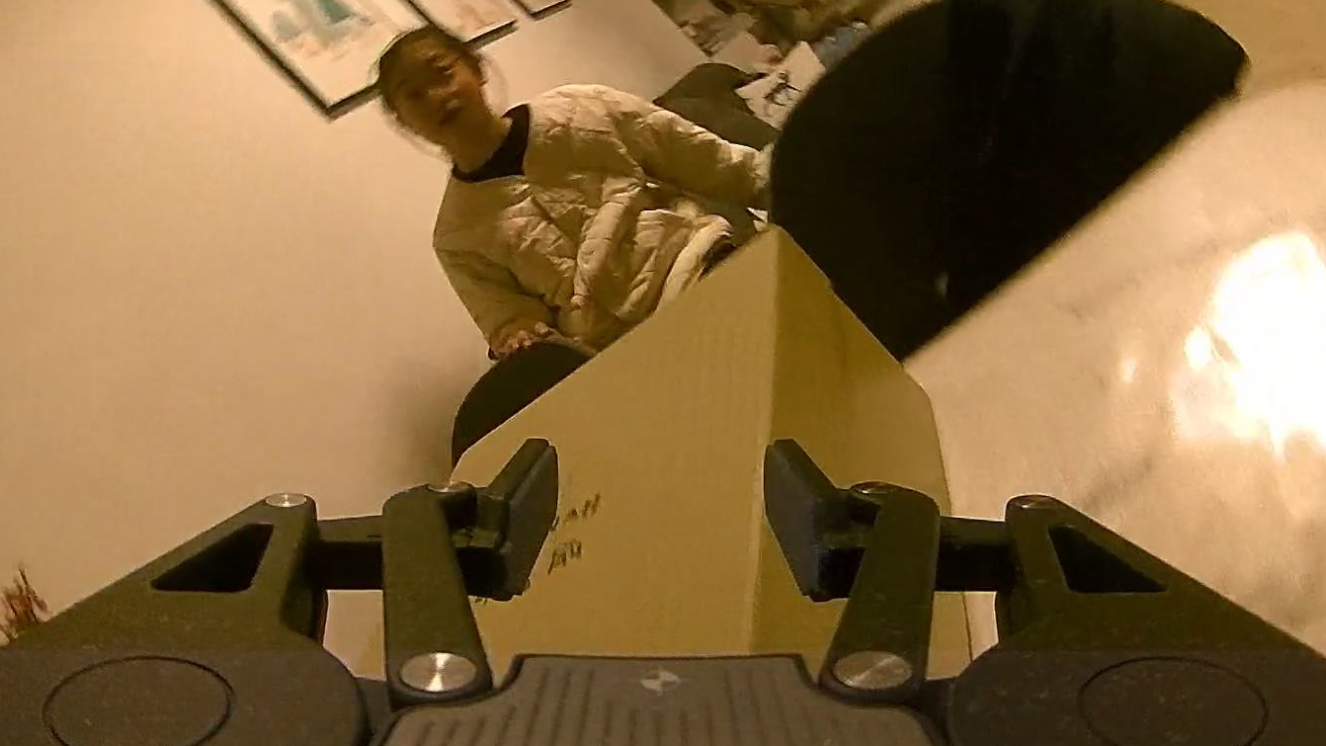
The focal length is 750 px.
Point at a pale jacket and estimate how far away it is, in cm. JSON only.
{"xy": [588, 243], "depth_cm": 124.4}
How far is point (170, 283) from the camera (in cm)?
107.2
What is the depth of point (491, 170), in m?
1.285
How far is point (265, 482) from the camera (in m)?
1.006
